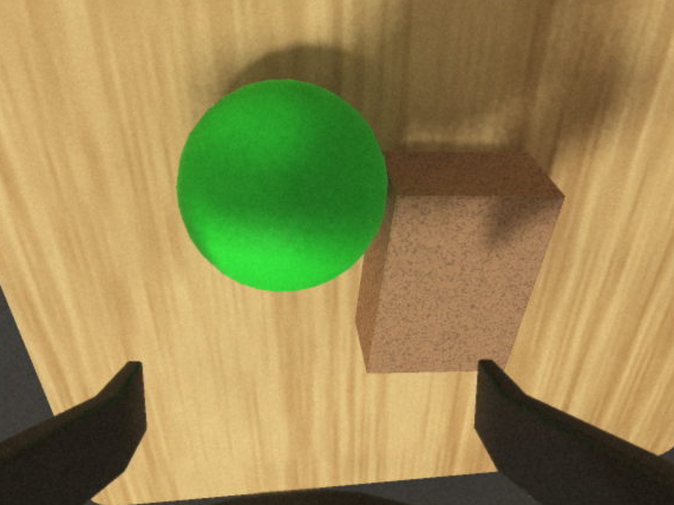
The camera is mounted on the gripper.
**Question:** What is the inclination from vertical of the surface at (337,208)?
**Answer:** 60 deg.

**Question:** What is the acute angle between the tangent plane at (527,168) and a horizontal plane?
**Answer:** 90 deg.

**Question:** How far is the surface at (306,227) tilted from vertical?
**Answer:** 80 deg.

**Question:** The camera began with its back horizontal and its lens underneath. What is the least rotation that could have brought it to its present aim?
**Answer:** 36 deg.

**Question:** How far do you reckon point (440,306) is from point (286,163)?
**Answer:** 10 centimetres.

